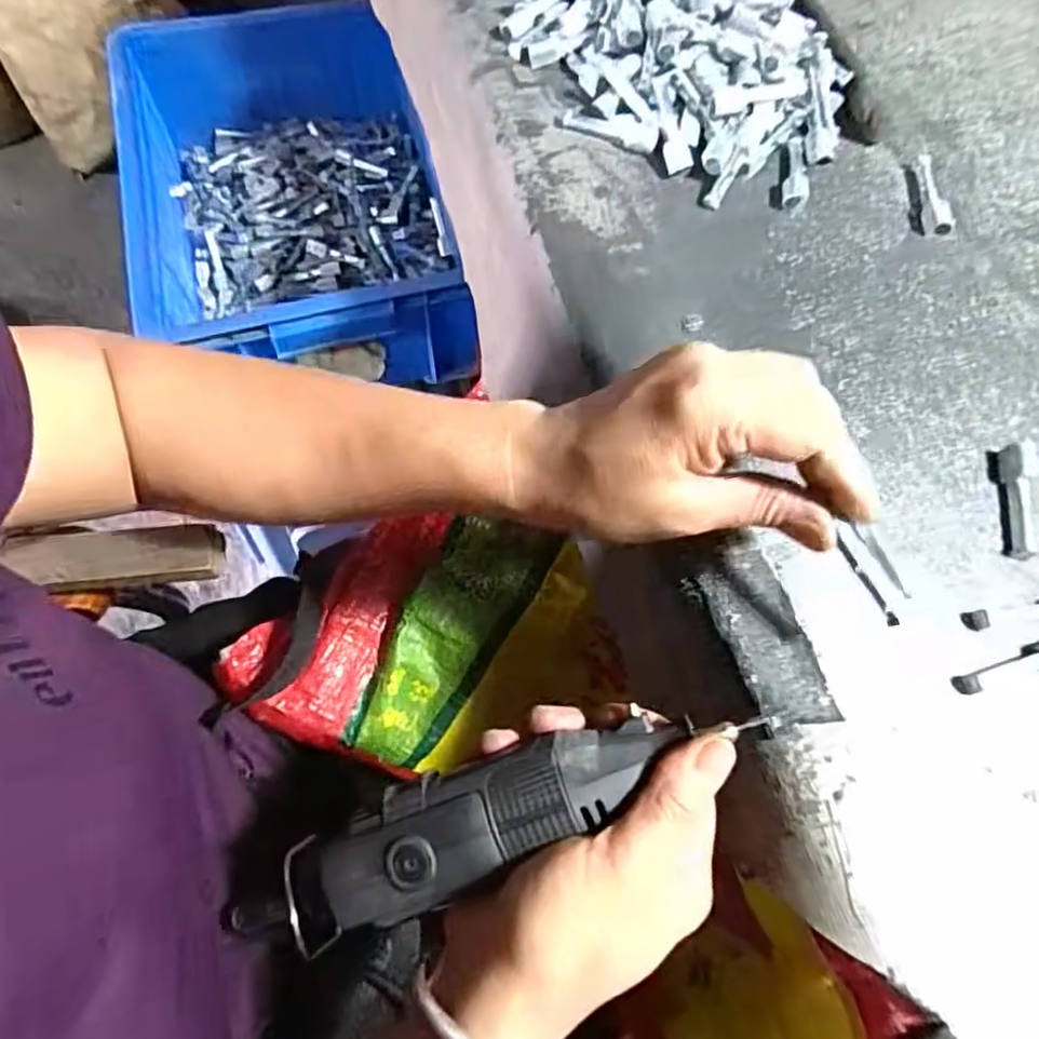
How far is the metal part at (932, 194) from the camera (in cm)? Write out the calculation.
Endpoints: (917, 156), (948, 234)
True size ~ 5.1 cm
Size in the image = sqrt((948 - 917)**2 + (234 - 156)**2) = 84 px
Focal length ~ 680 px
Distance = focal length * true size / size in the image = 680 * 5.1 / 84 = 41.3 cm
